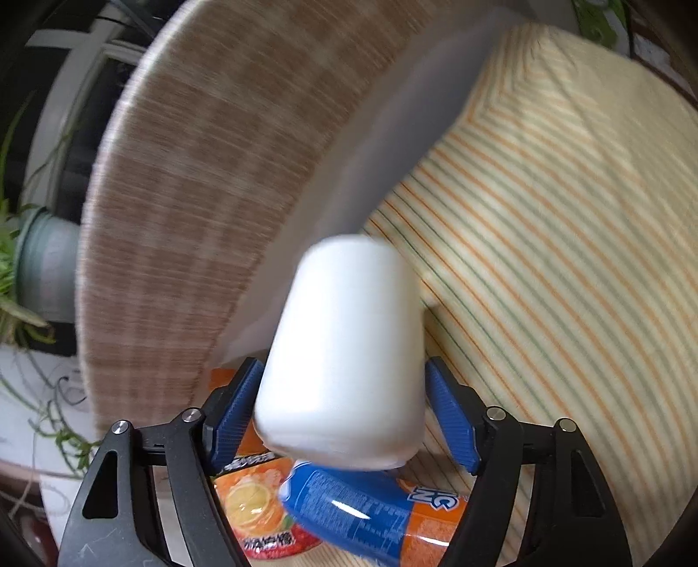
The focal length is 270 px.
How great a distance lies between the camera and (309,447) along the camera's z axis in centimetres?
8.0

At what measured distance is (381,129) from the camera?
0.139m

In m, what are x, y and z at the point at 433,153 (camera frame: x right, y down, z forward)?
(0.066, -0.100, 0.171)

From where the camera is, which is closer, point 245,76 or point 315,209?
point 245,76

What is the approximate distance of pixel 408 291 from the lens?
0.117m

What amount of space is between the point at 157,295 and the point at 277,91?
0.128 m

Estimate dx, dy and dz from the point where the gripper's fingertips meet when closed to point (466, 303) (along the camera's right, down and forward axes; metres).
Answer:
(0.071, -0.029, 0.018)

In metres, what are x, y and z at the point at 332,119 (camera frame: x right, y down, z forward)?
(-0.006, -0.090, 0.121)

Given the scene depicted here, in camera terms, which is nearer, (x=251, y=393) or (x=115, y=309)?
(x=251, y=393)

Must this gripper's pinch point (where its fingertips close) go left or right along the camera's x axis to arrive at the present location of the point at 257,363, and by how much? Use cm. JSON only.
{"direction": "left", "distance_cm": 3.7}

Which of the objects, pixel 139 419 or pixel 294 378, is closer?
pixel 294 378

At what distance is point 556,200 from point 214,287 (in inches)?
8.31

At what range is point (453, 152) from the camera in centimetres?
16.1

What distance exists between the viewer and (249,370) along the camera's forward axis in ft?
0.322

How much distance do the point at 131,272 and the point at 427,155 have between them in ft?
0.674

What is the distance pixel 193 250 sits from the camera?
12.7cm

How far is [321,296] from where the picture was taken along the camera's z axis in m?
0.107

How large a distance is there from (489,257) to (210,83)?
0.171 meters

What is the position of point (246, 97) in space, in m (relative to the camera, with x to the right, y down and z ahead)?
(-0.044, -0.087, 0.092)

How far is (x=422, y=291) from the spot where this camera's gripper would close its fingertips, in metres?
0.072

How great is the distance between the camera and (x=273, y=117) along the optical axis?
10.5 cm

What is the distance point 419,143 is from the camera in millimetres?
161

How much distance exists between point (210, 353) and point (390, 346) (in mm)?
151

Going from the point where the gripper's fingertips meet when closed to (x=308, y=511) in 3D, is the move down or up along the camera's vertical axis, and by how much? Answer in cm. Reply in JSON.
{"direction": "down", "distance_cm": 10.0}

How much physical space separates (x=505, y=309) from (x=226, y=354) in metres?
0.198

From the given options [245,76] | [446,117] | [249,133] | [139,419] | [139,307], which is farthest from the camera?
[139,419]

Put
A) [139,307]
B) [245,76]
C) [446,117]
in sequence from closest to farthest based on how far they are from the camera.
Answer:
[245,76] → [139,307] → [446,117]
